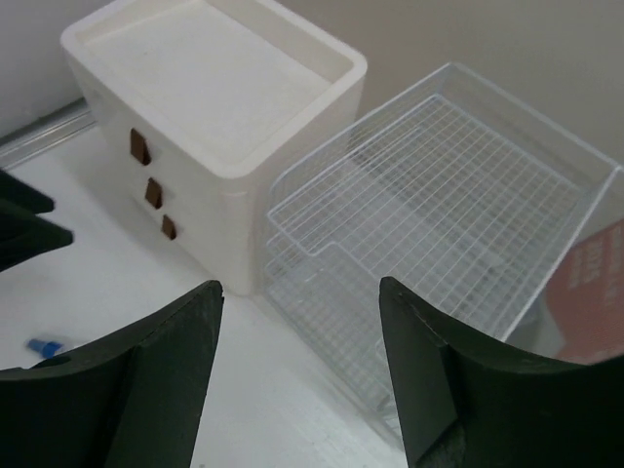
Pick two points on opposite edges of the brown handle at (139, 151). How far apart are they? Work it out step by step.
True size: about 3.7 cm
Edges: (132, 128), (144, 165)
Apparent size = sqrt((144 - 132)^2 + (165 - 128)^2) = 39 px
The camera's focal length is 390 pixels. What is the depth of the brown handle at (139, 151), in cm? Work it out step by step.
Distance from the camera = focal length * true size / apparent size = 390 * 3.7 / 39 = 37.0 cm
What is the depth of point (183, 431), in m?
0.10
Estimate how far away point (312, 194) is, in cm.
42.3
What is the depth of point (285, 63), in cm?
41.6
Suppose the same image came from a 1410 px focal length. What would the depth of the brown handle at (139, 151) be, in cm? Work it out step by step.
Distance from the camera = focal length * true size / apparent size = 1410 * 3.7 / 39 = 133.8 cm
